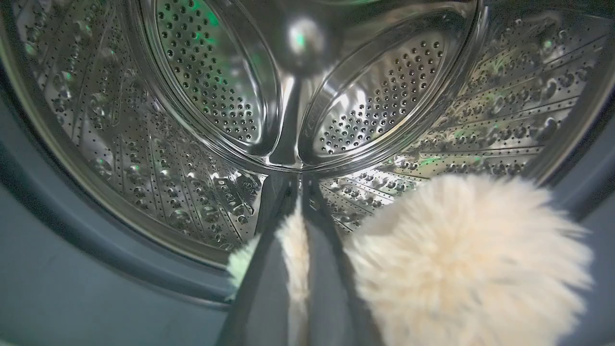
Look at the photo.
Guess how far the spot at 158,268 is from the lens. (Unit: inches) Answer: 6.5 inches
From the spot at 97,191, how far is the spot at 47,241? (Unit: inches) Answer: 1.7 inches
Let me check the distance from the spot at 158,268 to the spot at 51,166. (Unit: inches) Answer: 3.6 inches
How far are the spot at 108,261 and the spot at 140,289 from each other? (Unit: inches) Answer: 1.0 inches
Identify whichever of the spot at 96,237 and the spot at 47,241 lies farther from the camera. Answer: The spot at 96,237
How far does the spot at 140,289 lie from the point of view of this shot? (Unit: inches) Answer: 5.8 inches
